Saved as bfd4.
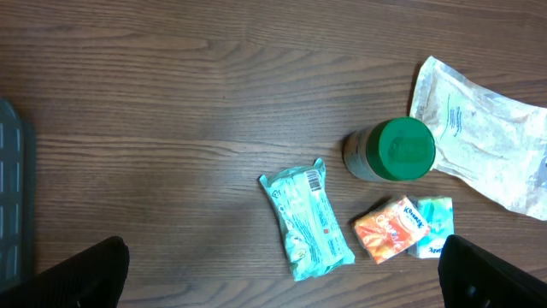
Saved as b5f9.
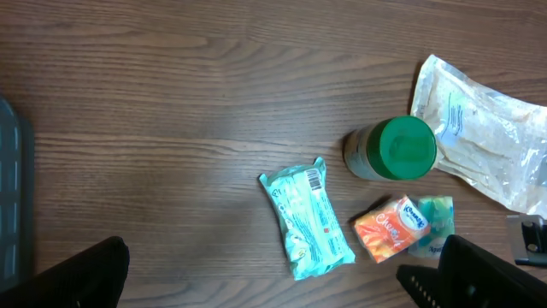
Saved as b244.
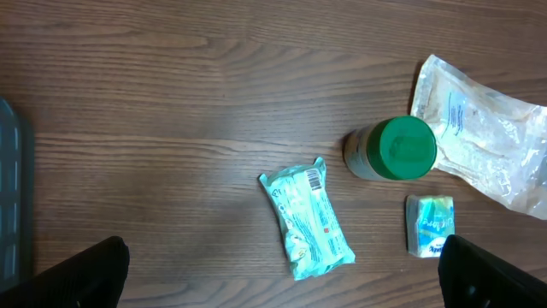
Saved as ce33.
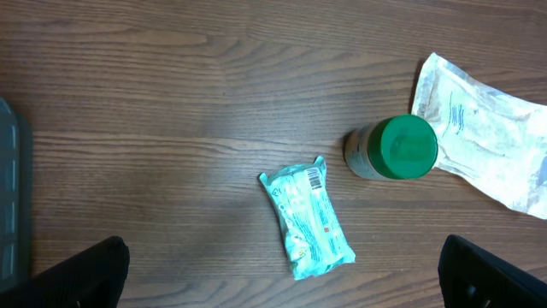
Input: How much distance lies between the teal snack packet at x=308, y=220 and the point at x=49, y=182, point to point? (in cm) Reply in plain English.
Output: As the crow flies, the teal snack packet at x=308, y=220 to the point at x=49, y=182 is 27.8 cm.
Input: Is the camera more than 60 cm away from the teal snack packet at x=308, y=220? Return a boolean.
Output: false
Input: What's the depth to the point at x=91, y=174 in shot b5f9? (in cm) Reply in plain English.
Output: The point at x=91, y=174 in shot b5f9 lies at roughly 29.8 cm from the camera.
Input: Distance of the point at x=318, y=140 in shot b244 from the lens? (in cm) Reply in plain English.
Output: From where the picture was taken, the point at x=318, y=140 in shot b244 is about 34.9 cm away.
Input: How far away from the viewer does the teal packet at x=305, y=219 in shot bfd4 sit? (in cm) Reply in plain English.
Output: The teal packet at x=305, y=219 in shot bfd4 appears at a camera distance of 31.6 cm.
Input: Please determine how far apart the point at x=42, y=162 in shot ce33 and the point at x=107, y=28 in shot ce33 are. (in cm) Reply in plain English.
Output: Measured in 3D, the distance from the point at x=42, y=162 in shot ce33 to the point at x=107, y=28 in shot ce33 is 16.1 cm.
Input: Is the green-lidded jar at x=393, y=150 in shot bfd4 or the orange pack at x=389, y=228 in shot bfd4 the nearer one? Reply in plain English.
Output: Comparing the green-lidded jar at x=393, y=150 in shot bfd4 with the orange pack at x=389, y=228 in shot bfd4, the nearer to the camera is the green-lidded jar.
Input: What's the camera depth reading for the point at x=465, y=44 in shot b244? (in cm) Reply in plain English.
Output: The point at x=465, y=44 in shot b244 sits 40.5 cm from the camera.
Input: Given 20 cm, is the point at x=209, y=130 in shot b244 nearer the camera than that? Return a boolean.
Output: false
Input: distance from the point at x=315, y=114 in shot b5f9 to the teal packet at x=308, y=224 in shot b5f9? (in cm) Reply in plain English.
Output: The segment joining the point at x=315, y=114 in shot b5f9 and the teal packet at x=308, y=224 in shot b5f9 has a length of 13.6 cm.
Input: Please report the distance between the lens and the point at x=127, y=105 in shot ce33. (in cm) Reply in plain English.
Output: The point at x=127, y=105 in shot ce33 appears at a camera distance of 30.7 cm.
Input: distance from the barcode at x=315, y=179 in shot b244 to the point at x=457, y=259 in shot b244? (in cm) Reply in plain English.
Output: The distance from the barcode at x=315, y=179 in shot b244 to the point at x=457, y=259 in shot b244 is 23.6 cm.
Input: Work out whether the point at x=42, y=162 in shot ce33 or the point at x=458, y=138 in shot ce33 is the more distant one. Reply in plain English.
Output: Of the point at x=42, y=162 in shot ce33 and the point at x=458, y=138 in shot ce33, the more remote from the camera is the point at x=458, y=138 in shot ce33.
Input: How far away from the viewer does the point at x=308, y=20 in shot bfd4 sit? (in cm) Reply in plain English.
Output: The z-distance from the camera to the point at x=308, y=20 in shot bfd4 is 36.3 cm.
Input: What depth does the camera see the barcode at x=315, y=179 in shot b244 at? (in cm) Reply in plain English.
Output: Seen from the camera, the barcode at x=315, y=179 in shot b244 lies at a depth of 32.0 cm.
